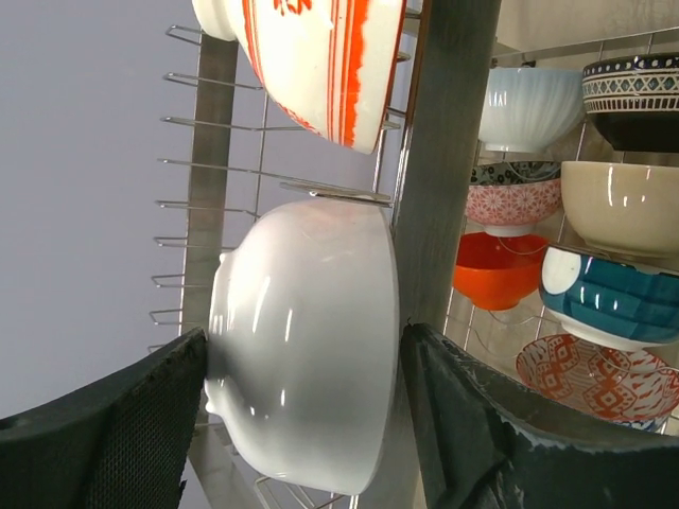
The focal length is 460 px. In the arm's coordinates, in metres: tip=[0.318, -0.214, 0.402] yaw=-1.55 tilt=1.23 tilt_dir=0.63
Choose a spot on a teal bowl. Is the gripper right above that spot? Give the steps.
Teal bowl: at (624, 301)
Where the gripper would land: (314, 335)
Offset right in the image: about -0.026 m (measured parallel to the ground, though from here the point appears right of the landing spot)
Offset up in the image: about 0.006 m
Image right, in the arm's axes = (cos(yaw), sin(yaw)) = (cos(-1.55), sin(-1.55)) = (0.021, -1.000)
Image up, in the arm's axes = (-sin(yaw), cos(yaw)) = (1.000, 0.021)
Move = offset right * image right + offset up * image up = -0.026 * (0.021, -1.000) + 0.006 * (1.000, 0.021) = (0.005, 0.026) m
Target = tip + move = (0.318, -0.214) + (0.005, 0.026) = (0.323, -0.188) m
Distance to move = sqrt(0.005^2 + 0.026^2) = 0.026 m
Lined up (within 0.02 m)? 0.026 >= 0.02, so no
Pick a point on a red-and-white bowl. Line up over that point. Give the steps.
Red-and-white bowl: at (327, 54)
Where the gripper would land: (314, 335)
Offset right in the image: about 0.036 m
Offset up in the image: about 0.073 m
Image right, in the arm's axes = (cos(yaw), sin(yaw)) = (cos(-1.55), sin(-1.55)) = (0.021, -1.000)
Image up, in the arm's axes = (-sin(yaw), cos(yaw)) = (1.000, 0.021)
Move = offset right * image right + offset up * image up = 0.036 * (0.021, -1.000) + 0.073 * (1.000, 0.021) = (0.074, -0.034) m
Target = tip + move = (0.318, -0.214) + (0.074, -0.034) = (0.392, -0.248) m
Distance to move = sqrt(0.074^2 + (-0.034)^2) = 0.081 m
Already lined up (within 0.02 m)? 0.081 >= 0.02, so no
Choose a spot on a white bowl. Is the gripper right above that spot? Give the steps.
White bowl: at (306, 349)
Where the gripper would land: (314, 335)
Offset right in the image: about 0.010 m
Offset up in the image: about -0.002 m
Image right, in the arm's axes = (cos(yaw), sin(yaw)) = (cos(-1.55), sin(-1.55)) = (0.021, -1.000)
Image up, in the arm's axes = (-sin(yaw), cos(yaw)) = (1.000, 0.021)
Move = offset right * image right + offset up * image up = 0.010 * (0.021, -1.000) + (-0.002) * (1.000, 0.021) = (-0.002, -0.010) m
Target = tip + move = (0.318, -0.214) + (-0.002, -0.010) = (0.316, -0.224) m
Distance to move = sqrt((-0.002)^2 + (-0.010)^2) = 0.010 m
Lined up (within 0.02 m)? 0.010 < 0.02, so yes
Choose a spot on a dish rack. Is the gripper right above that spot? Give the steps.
Dish rack: at (444, 159)
Where the gripper would land: (314, 335)
Offset right in the image: about 0.026 m
Offset up in the image: about 0.056 m
Image right, in the arm's axes = (cos(yaw), sin(yaw)) = (cos(-1.55), sin(-1.55)) = (0.021, -1.000)
Image up, in the arm's axes = (-sin(yaw), cos(yaw)) = (1.000, 0.021)
Move = offset right * image right + offset up * image up = 0.026 * (0.021, -1.000) + 0.056 * (1.000, 0.021) = (0.057, -0.025) m
Target = tip + move = (0.318, -0.214) + (0.057, -0.025) = (0.375, -0.239) m
Distance to move = sqrt(0.057^2 + (-0.025)^2) = 0.062 m
Lined up (within 0.02 m)? 0.062 >= 0.02, so no
